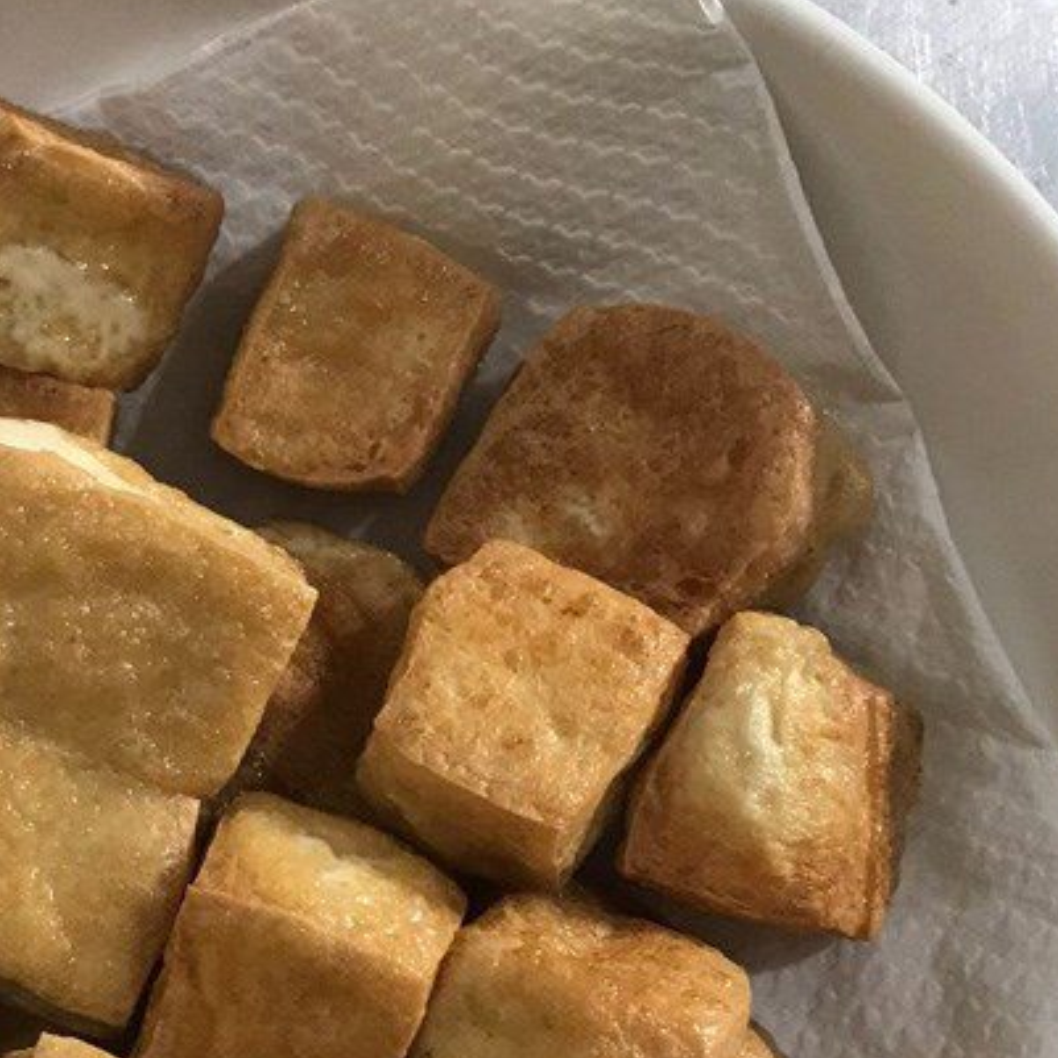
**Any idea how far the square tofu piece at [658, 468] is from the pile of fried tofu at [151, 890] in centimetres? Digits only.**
8.0

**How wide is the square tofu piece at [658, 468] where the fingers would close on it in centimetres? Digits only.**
4.7

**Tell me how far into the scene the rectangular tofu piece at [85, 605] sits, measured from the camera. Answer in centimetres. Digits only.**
32.9

